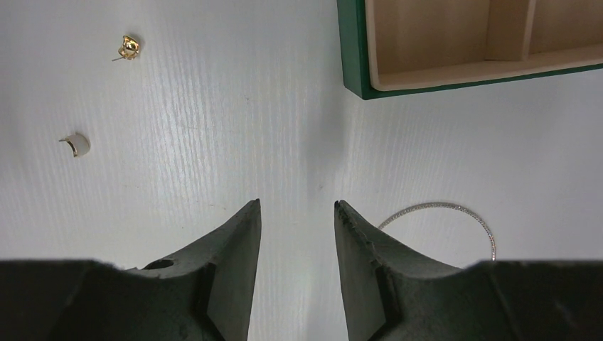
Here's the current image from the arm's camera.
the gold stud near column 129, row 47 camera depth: 17.6cm
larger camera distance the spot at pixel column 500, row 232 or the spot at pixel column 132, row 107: the spot at pixel column 500, row 232
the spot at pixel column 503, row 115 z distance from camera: 19.4cm
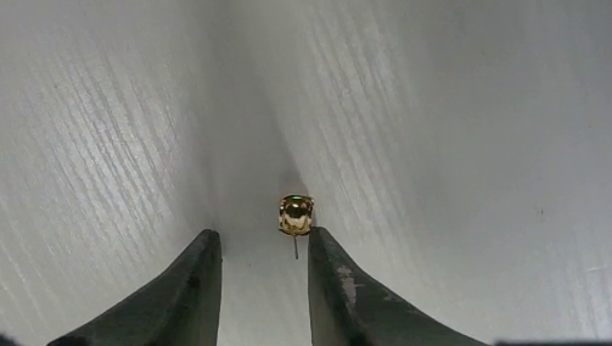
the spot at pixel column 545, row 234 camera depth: 16.0cm
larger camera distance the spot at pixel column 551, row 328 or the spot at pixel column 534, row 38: the spot at pixel column 551, row 328
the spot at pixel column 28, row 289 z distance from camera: 14.7cm
